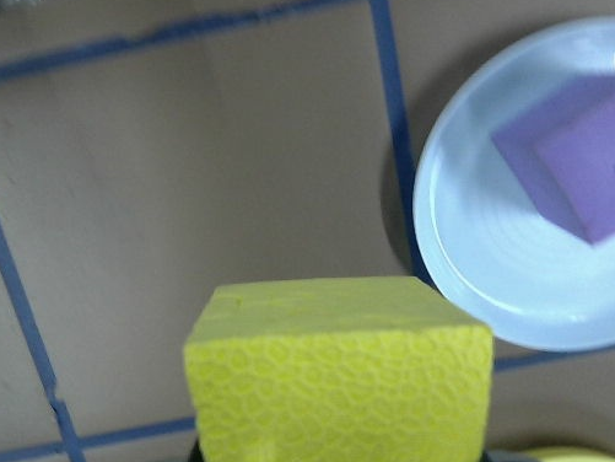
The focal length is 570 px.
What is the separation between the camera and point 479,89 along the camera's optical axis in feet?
1.021

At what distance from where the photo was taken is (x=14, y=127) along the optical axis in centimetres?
30.4

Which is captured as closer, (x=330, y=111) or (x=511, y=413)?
(x=330, y=111)

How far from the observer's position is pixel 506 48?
31.1 centimetres

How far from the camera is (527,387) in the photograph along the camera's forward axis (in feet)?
1.265

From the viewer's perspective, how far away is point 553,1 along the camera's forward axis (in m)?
0.303

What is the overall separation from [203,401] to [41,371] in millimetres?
297

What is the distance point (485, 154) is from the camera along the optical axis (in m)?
0.326

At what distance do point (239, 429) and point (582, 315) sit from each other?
308mm

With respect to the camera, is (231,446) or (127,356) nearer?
(231,446)

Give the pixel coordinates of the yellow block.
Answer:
(339, 396)

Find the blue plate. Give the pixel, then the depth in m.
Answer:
[485,211], 0.339 m

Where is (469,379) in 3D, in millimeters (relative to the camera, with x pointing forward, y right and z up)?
(117, 33, -30)

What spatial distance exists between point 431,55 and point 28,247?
0.256 metres

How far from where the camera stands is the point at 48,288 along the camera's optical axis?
34.3 centimetres

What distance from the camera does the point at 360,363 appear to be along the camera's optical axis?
11.5cm

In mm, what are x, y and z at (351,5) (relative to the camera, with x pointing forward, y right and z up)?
(297, 23, 119)

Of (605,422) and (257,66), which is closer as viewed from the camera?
(257,66)
